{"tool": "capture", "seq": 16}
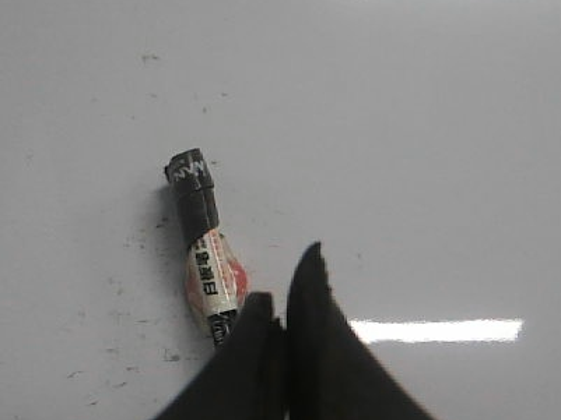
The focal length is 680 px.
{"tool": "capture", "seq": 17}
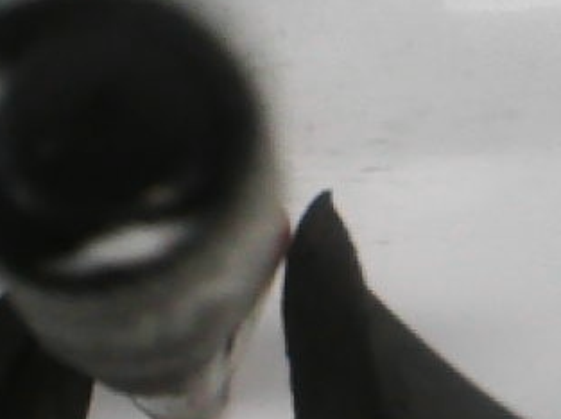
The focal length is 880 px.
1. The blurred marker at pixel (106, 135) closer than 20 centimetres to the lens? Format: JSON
{"estimate": true}
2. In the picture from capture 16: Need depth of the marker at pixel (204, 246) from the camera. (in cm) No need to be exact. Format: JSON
{"estimate_cm": 32}
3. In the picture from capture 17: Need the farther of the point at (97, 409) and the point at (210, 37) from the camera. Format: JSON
{"estimate": "point at (97, 409)"}
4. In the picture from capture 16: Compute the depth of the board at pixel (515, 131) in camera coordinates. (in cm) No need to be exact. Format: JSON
{"estimate_cm": 37}
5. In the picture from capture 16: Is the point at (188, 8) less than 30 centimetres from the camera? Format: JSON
{"estimate": false}
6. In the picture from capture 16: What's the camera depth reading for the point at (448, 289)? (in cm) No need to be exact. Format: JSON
{"estimate_cm": 35}
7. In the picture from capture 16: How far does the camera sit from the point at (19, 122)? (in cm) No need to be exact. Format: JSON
{"estimate_cm": 36}
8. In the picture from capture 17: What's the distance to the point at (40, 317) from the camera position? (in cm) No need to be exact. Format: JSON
{"estimate_cm": 10}
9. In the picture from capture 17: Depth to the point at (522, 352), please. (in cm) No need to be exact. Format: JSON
{"estimate_cm": 18}
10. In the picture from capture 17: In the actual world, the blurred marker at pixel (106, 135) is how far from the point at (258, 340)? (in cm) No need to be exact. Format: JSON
{"estimate_cm": 8}
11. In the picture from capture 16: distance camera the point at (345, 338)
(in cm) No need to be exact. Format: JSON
{"estimate_cm": 10}
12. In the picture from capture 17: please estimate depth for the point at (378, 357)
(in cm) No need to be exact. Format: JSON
{"estimate_cm": 9}
